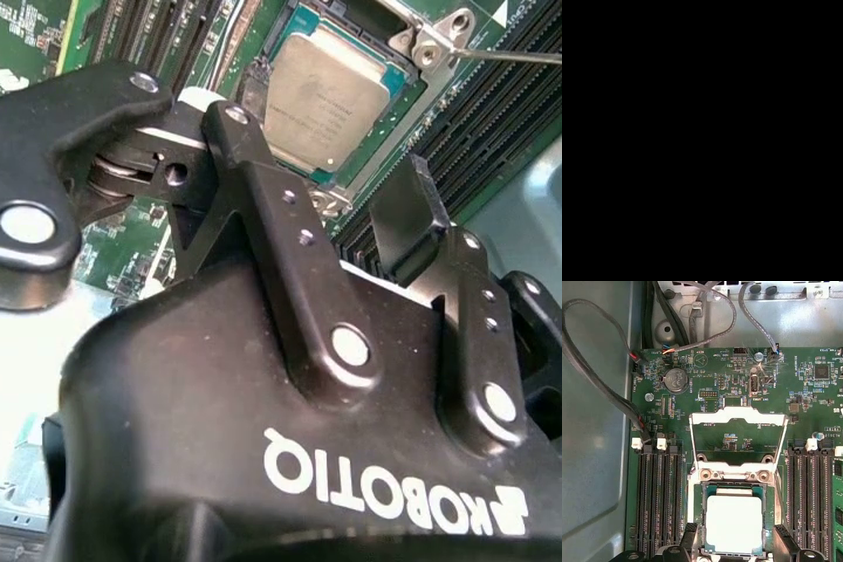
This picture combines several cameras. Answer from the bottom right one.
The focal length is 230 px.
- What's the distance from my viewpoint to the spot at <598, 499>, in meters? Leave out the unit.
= 0.159
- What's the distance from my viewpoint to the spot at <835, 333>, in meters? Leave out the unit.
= 0.208
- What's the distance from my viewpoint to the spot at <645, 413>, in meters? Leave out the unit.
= 0.204
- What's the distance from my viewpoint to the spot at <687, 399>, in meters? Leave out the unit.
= 0.201
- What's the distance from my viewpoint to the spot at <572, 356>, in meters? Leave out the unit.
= 0.114
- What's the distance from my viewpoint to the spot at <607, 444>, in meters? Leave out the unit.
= 0.171
